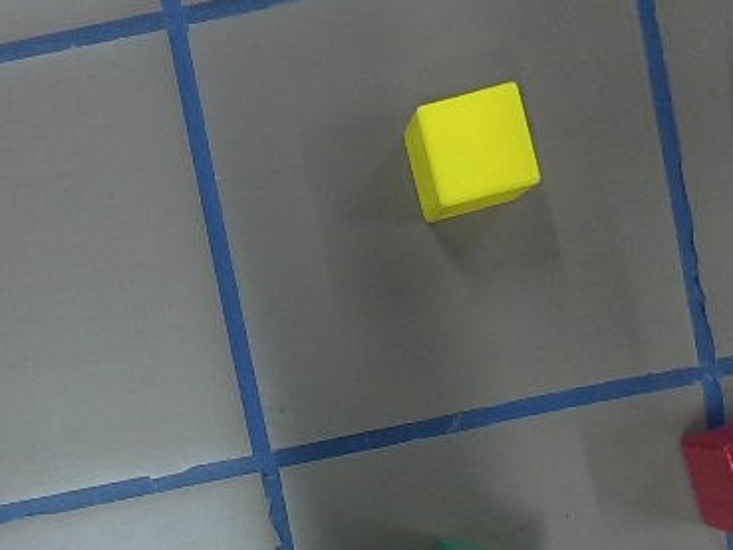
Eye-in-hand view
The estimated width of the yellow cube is 6 cm.
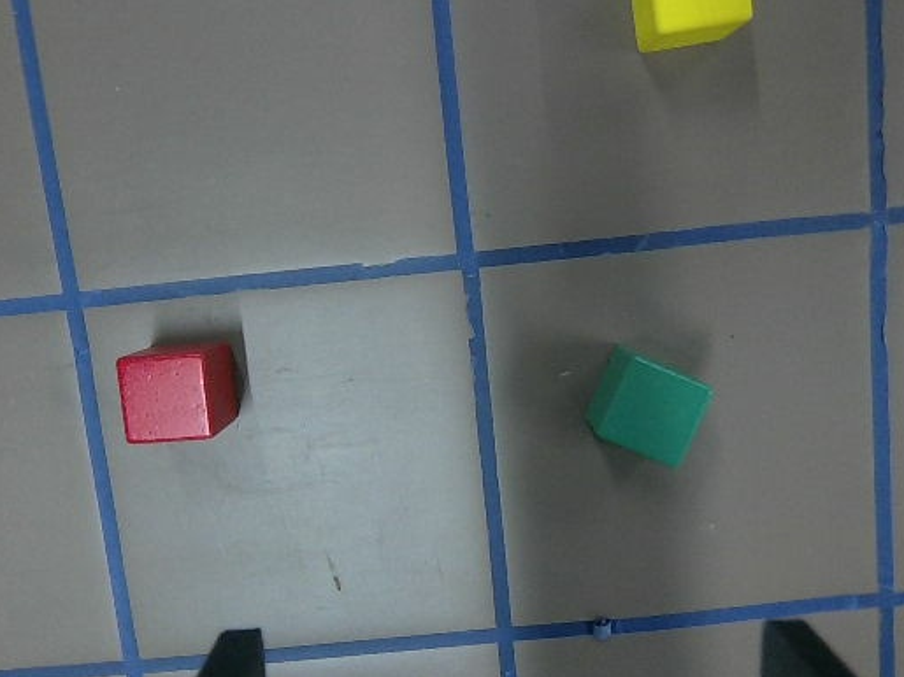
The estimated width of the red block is 7 cm.
